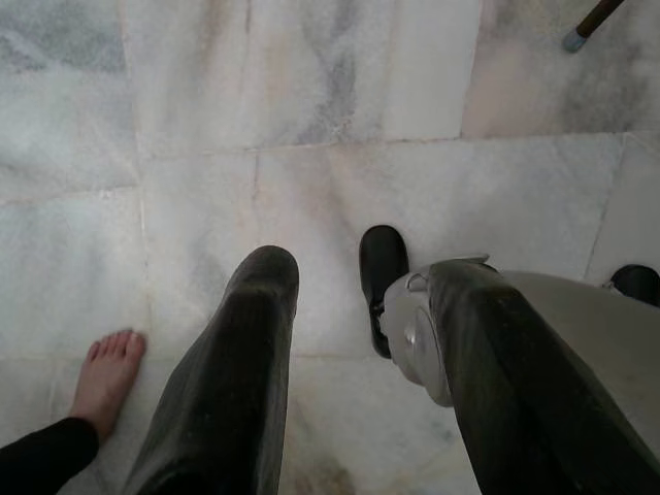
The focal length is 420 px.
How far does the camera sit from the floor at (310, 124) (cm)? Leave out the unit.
62.0
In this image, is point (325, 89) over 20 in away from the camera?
Yep
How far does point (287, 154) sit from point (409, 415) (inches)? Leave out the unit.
17.1
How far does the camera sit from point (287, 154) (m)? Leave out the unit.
0.624
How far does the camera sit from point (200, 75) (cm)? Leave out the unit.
62.9
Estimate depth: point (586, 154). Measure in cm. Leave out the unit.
59.3
